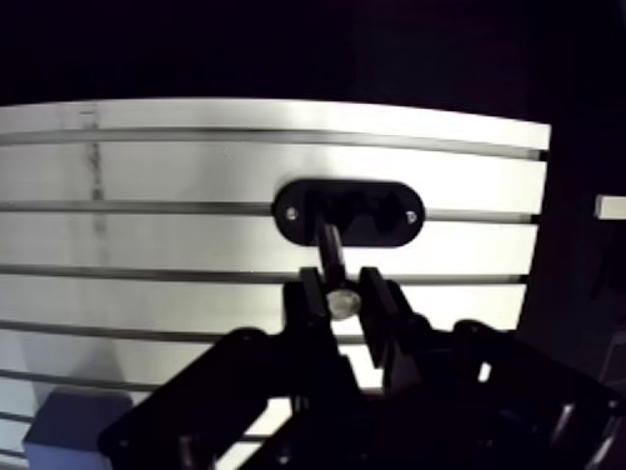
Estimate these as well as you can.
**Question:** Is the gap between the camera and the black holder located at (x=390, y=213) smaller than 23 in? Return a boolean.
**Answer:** True

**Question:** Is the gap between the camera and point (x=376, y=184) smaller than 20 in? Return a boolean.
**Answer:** True

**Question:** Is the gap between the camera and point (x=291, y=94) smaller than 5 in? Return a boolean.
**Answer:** False

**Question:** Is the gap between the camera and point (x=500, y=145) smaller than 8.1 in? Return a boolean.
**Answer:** False

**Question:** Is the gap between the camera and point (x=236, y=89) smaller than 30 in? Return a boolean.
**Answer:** True

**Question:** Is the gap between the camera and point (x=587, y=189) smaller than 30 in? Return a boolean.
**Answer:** False

